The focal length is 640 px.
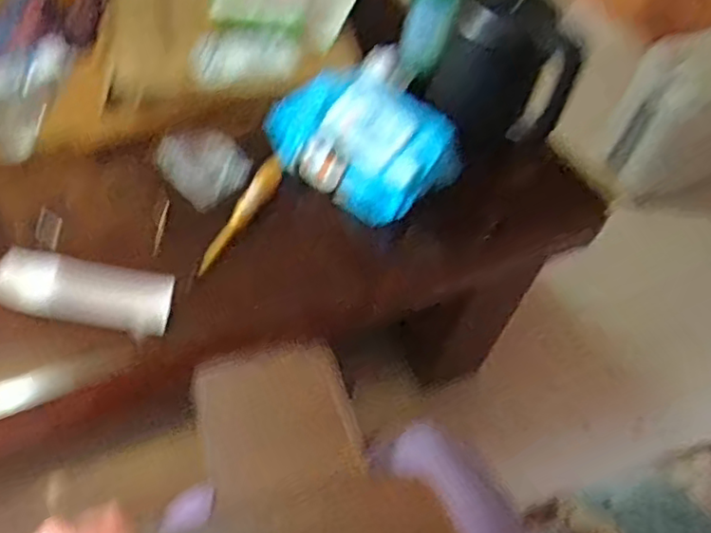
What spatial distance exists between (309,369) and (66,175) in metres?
0.549

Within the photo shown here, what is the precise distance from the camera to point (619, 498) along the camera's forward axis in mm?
697

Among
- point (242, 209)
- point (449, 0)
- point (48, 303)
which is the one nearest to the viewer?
point (48, 303)

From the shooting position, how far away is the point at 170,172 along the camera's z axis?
0.787 metres

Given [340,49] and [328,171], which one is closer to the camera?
[328,171]

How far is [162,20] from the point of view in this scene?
0.945m

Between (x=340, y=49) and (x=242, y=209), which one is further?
(x=340, y=49)

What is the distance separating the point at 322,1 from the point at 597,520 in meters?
0.773

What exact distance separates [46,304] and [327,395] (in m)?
0.313

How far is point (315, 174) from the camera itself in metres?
0.796

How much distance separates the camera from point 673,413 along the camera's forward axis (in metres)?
1.149

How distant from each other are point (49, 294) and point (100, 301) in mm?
53

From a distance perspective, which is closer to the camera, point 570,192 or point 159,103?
point 159,103

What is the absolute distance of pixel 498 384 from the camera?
4.232 feet

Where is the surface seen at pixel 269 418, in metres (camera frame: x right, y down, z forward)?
(-0.076, 0.132, 0.543)

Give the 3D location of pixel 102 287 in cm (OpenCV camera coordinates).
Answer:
(-27.0, 2.2, 64.8)

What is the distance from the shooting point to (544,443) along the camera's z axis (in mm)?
1279

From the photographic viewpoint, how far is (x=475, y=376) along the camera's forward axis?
1.306 meters

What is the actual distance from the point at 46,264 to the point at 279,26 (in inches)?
18.60

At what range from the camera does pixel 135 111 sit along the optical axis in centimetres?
85.6

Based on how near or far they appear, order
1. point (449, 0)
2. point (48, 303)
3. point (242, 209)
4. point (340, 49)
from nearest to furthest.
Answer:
point (48, 303) < point (242, 209) < point (449, 0) < point (340, 49)

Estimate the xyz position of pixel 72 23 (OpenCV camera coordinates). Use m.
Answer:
(-0.408, -0.349, 0.896)

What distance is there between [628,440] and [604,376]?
122 mm
